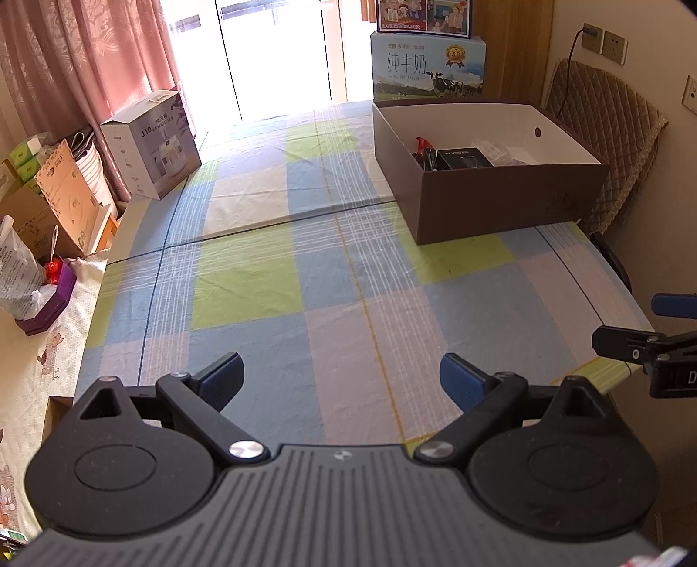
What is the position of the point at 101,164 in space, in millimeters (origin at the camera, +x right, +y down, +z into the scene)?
(-1257, -592, 1278)

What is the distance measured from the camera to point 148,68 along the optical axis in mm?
1119

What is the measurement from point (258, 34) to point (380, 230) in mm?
1610

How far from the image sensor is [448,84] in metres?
0.66

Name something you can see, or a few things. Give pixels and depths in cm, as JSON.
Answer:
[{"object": "small black carton", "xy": [464, 158], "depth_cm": 49.7}]

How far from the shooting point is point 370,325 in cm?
36.5

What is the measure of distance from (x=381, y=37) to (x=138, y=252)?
2.271 feet

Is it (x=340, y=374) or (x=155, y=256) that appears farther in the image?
(x=155, y=256)

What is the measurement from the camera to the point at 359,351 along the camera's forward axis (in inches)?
13.56

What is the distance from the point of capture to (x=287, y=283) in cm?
41.7

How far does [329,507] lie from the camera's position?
4.6 centimetres

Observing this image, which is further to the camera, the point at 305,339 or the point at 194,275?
the point at 194,275

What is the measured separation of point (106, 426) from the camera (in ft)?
0.19

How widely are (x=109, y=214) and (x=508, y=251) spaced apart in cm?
156.1

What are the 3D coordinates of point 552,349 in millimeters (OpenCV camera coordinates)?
(245, 83, 316)

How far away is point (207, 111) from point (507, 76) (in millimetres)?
1457

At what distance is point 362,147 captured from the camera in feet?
2.07

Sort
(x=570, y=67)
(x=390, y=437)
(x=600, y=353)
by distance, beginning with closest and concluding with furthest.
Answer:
(x=600, y=353), (x=390, y=437), (x=570, y=67)
